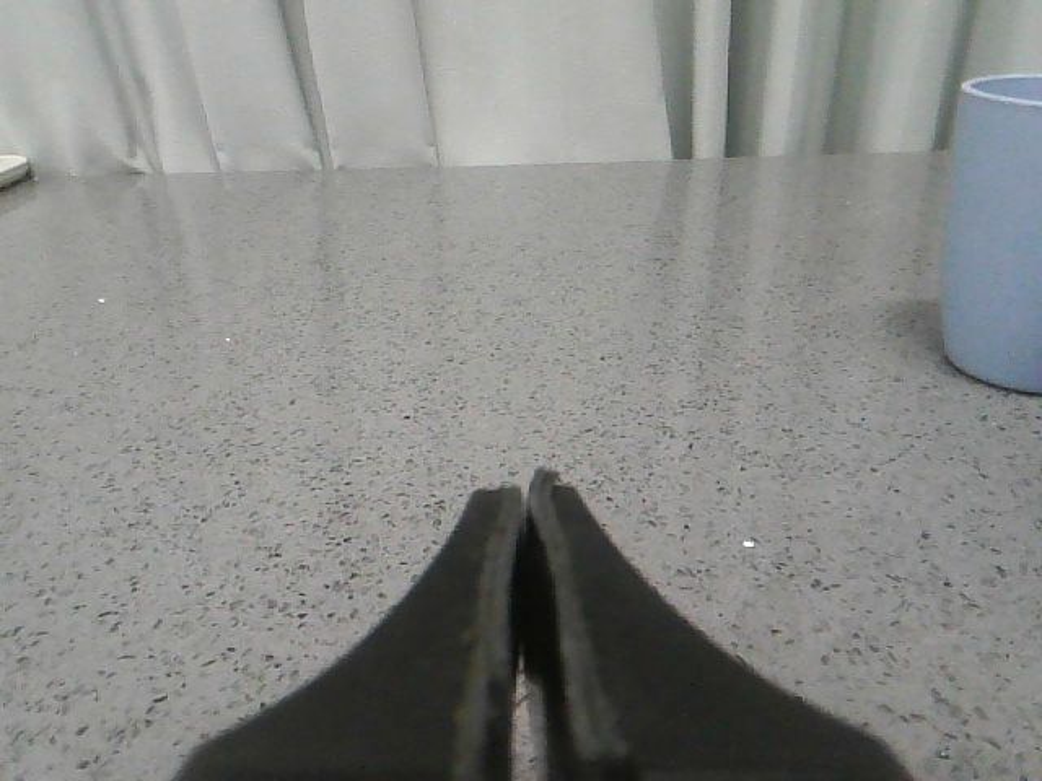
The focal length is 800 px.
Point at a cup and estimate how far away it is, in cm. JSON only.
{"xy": [995, 231], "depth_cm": 27.7}
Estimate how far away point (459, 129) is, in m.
0.67
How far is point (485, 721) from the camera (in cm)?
6.6
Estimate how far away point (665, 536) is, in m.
0.23
